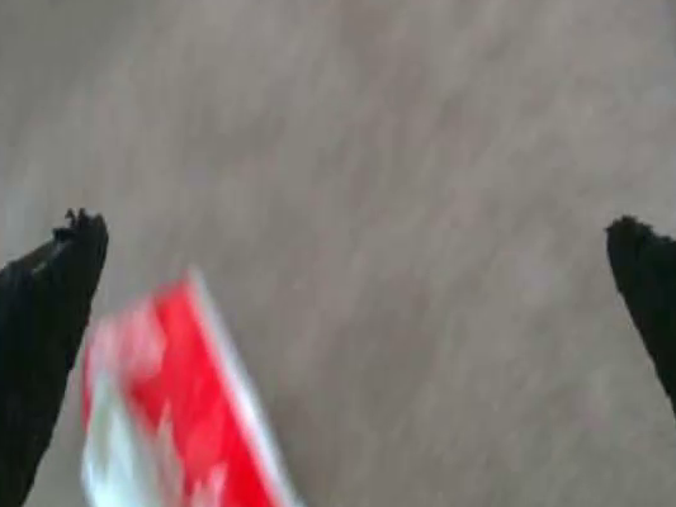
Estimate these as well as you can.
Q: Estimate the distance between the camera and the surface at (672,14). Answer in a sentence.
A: That's 46.0 centimeters.
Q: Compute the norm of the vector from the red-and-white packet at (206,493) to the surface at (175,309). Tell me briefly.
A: Roughly 8.5 centimeters in a straight line.
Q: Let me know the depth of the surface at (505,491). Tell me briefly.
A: Looks like 32.3 centimeters.
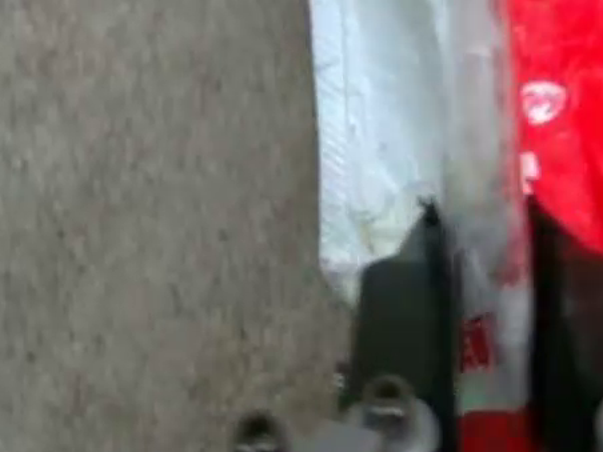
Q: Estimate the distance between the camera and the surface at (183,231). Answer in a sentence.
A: That's 12.6 centimeters.
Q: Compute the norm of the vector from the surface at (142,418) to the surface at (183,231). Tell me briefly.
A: Roughly 2.6 centimeters in a straight line.
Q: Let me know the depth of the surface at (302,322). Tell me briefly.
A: Looks like 12.1 centimeters.
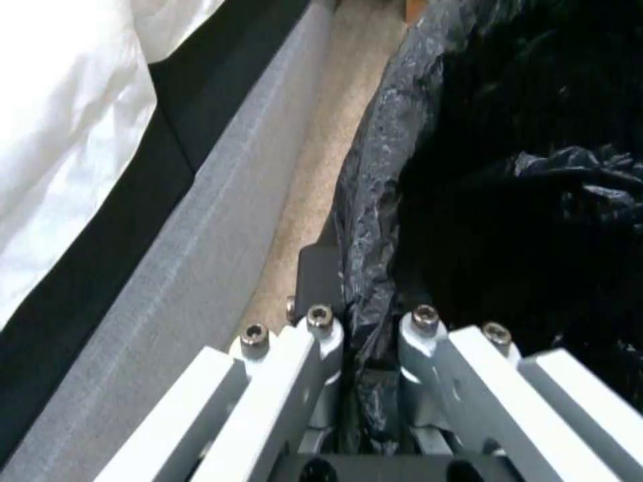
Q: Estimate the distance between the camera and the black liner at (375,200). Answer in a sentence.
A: That's 10.2 centimeters.
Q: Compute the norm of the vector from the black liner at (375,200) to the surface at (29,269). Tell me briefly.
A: Roughly 25.2 centimeters in a straight line.
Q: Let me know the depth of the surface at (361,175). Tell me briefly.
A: Looks like 10.6 centimeters.
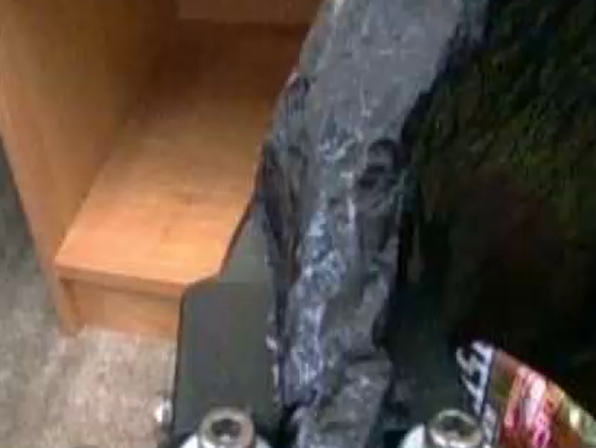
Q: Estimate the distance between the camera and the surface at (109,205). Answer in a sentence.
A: That's 60.7 centimeters.
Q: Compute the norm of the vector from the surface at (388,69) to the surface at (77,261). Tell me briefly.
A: Roughly 51.0 centimeters in a straight line.
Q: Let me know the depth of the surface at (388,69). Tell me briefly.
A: Looks like 10.2 centimeters.
